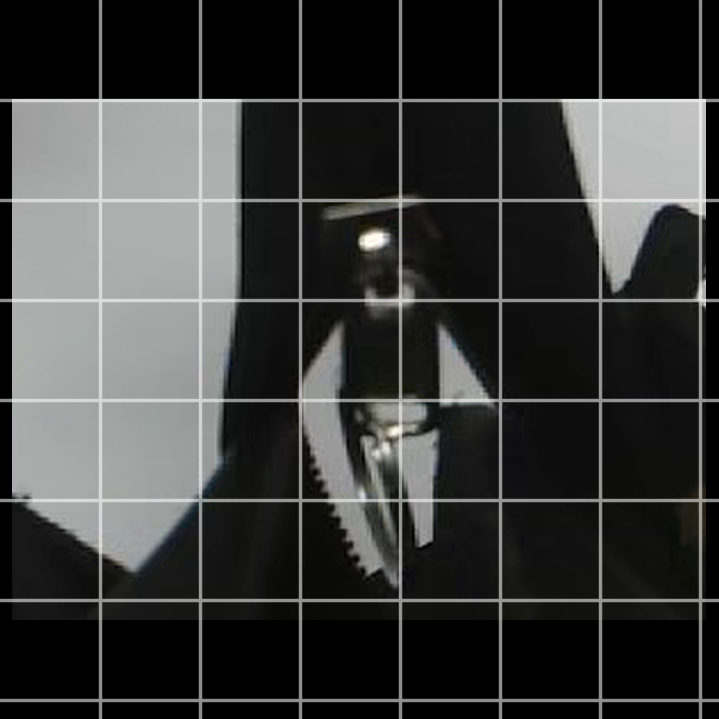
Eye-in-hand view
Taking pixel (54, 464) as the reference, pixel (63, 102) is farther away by 6.8 cm.
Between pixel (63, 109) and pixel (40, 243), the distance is 5.9 cm.
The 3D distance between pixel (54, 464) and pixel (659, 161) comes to 22.5 cm.
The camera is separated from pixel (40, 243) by 36.8 cm.
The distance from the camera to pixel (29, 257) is 36.5 cm.
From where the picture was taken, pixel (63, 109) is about 39.6 cm away.
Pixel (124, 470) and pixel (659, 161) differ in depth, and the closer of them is pixel (124, 470).
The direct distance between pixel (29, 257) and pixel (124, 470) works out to 8.4 cm.
